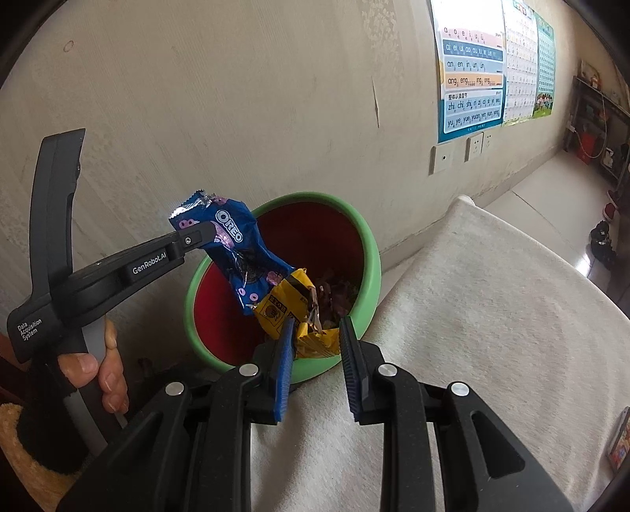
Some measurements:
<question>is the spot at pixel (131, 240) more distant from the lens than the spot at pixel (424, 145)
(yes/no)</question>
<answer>no</answer>
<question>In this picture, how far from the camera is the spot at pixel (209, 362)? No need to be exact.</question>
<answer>roughly 21 cm</answer>
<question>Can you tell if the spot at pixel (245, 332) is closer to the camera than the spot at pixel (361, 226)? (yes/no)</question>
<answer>no</answer>
